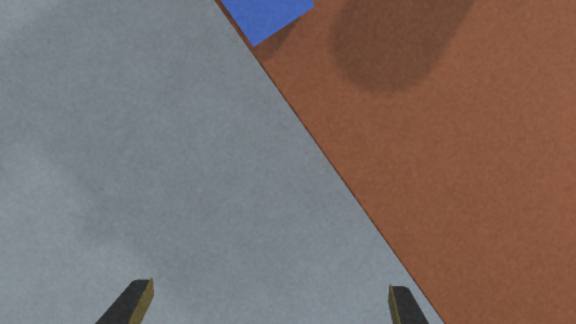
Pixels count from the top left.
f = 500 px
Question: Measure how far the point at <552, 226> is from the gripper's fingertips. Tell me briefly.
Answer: Looks like 35.0 cm.

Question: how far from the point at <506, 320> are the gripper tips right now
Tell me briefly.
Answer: approx 37.9 cm

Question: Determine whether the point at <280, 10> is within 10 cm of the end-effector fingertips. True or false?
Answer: false

